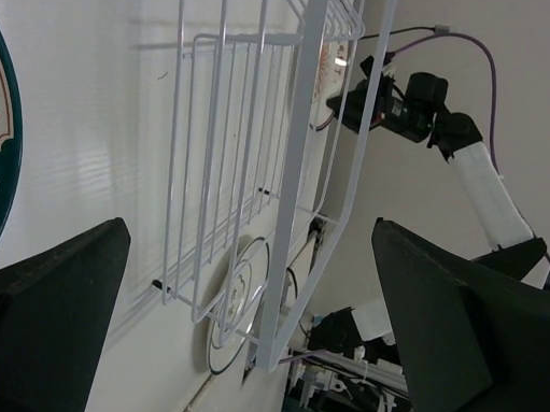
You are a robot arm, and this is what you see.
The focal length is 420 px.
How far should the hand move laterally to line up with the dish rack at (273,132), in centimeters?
right: 1.9 cm

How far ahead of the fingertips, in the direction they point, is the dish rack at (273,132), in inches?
12.3 in

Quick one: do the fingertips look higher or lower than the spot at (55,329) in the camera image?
higher

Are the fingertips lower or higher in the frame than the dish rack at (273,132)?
lower

